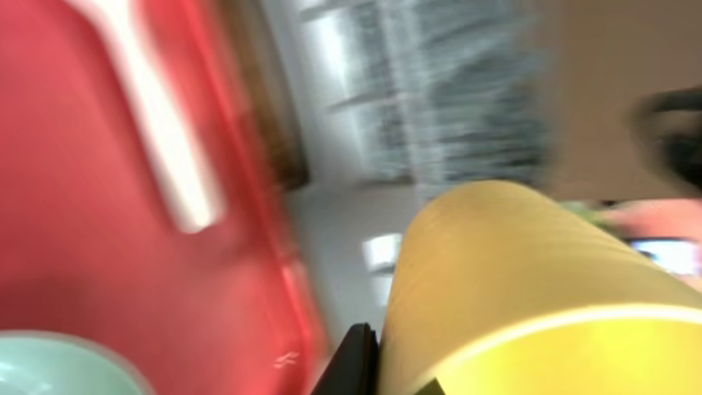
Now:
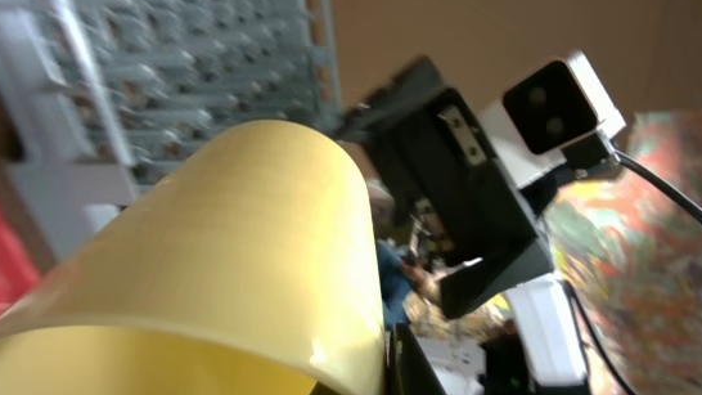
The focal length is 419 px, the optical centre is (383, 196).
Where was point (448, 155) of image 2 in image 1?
out of view
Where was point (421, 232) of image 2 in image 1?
moved
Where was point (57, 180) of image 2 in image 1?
[345, 202]
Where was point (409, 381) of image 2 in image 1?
on the gripper
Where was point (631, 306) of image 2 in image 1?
out of view
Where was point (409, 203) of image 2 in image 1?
moved
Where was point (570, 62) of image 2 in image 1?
moved
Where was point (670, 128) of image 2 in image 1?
out of view
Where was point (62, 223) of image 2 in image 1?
[340, 251]
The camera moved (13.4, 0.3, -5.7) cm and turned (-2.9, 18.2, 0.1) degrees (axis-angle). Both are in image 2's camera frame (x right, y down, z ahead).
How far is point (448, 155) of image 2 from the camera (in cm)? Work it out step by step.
Same point in image 1: out of view, so can't triangulate
Depth by eye ≈ 24.9 cm
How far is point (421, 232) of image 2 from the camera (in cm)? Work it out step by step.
Same point in image 1: it moved, so can't triangulate
Depth by eye ≈ 26.5 cm
